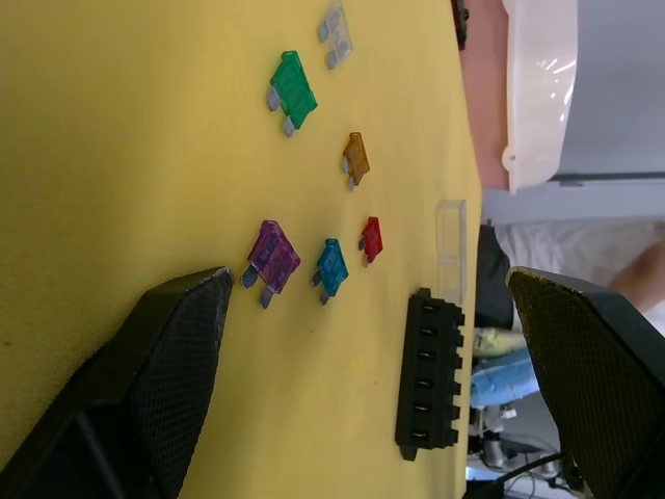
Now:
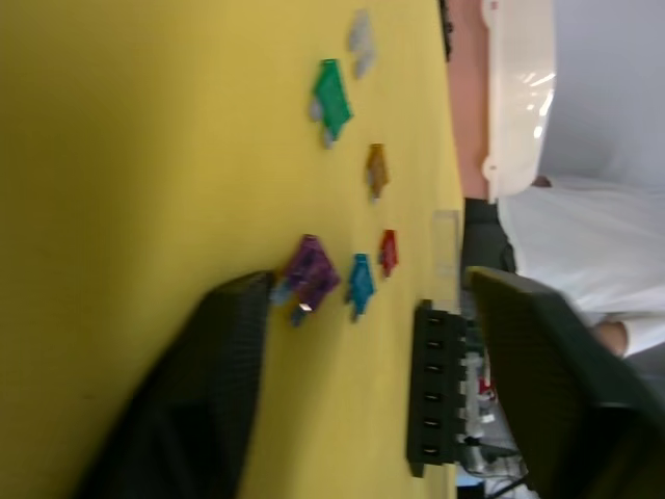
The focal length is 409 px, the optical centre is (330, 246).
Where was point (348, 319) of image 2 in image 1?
[316, 300]
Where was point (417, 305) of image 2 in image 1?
[412, 292]
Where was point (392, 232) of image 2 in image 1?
[374, 219]
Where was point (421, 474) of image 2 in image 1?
[413, 457]
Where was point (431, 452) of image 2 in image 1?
[421, 436]
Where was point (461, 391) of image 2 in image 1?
[455, 378]
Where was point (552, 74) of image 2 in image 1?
[574, 61]
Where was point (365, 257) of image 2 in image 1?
[336, 242]
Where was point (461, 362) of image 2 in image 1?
[456, 350]
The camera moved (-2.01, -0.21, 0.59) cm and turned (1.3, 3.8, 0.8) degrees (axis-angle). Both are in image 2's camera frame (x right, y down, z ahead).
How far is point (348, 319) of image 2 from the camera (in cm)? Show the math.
Match in image 1: (316, 300)
Lens distortion: small
With the camera's turn undone = (316, 300) rotated by (-1.3, -3.8, -0.8) degrees = (289, 310)
Shift in x = 289 − 348 = -59 px
Pixels from centre = 289 − 330 = -41 px
Depth = (focal length × move right − pixels from centre × move ahead) / shift = (409 × (-2.01) − (-41) × 0.59) / (-59) = (-822.09 − (-24.19)) / (-59) = -797.9 / (-59) = 13.5 cm
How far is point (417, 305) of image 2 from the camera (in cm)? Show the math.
Match in image 1: (412, 292)
Lens distortion: small
With the camera's turn undone = (412, 292) rotated by (-1.3, -3.8, -0.8) degrees = (385, 300)
Shift in x = 385 − 417 = -32 px
Pixels from centre = 385 − 330 = 55 px
Depth = (focal length × move right − pixels from centre × move ahead) / shift = (409 × (-2.01) − 55 × 0.59) / (-32) = (-822.09 − 32.45) / (-32) = -854.54 / (-32) = 26.7 cm
